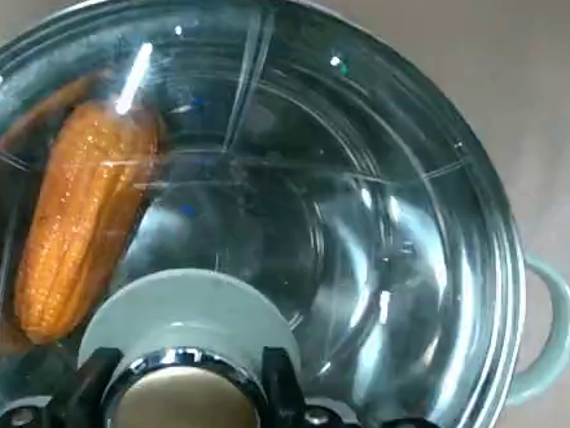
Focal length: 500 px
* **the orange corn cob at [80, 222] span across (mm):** 46
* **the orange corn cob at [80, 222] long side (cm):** 11
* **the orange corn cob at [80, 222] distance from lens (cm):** 23
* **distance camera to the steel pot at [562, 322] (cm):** 22
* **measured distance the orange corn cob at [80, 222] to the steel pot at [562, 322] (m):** 0.22
